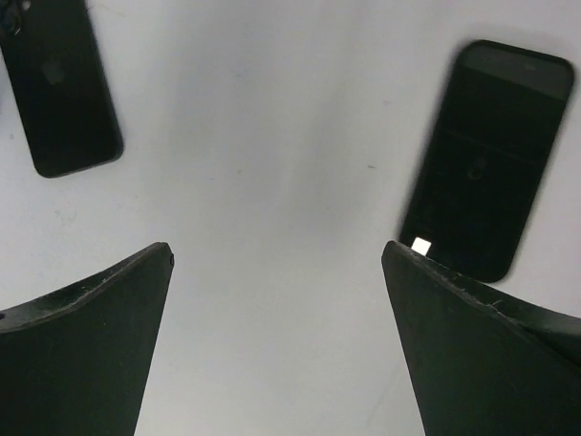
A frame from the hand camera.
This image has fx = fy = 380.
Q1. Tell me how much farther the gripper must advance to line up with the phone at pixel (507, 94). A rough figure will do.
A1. Looks like 0.13 metres.

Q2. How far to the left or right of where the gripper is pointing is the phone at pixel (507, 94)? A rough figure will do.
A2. 0.15 metres to the right.

